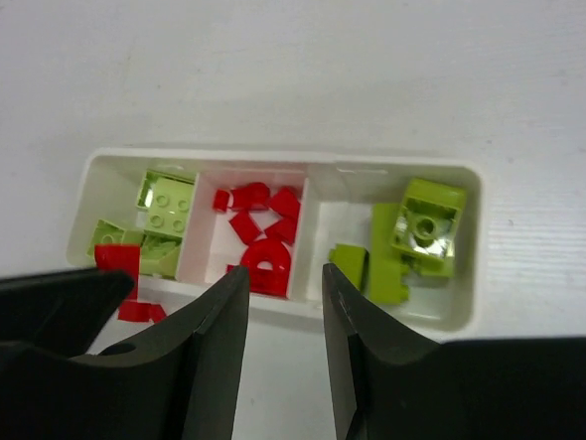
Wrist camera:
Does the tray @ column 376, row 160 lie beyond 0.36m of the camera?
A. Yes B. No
B. No

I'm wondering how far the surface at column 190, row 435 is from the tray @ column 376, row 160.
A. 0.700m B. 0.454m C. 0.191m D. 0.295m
C. 0.191m

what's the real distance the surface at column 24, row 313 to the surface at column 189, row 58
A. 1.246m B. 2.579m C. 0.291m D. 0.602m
C. 0.291m

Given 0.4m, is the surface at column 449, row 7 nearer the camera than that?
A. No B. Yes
B. Yes

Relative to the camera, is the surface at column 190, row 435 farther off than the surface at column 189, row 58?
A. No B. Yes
A. No

